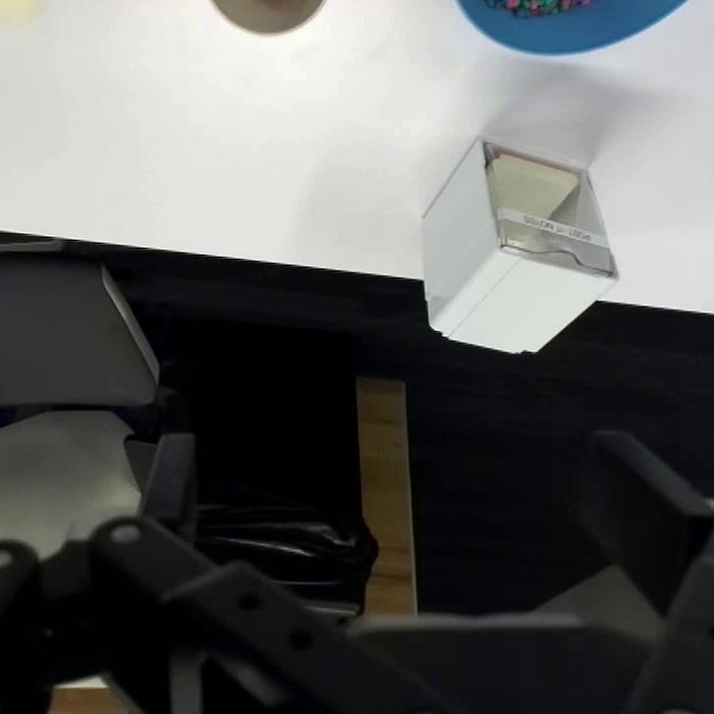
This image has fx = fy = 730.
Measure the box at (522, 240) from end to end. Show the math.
Actual size ≈ 17.2 cm
Edges: (491, 348), (546, 159)
Apparent size = √((546 - 491)² + (348 - 159)²) = 197 px
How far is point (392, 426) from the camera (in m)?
2.334
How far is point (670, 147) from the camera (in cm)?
64.3
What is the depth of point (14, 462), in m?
1.598
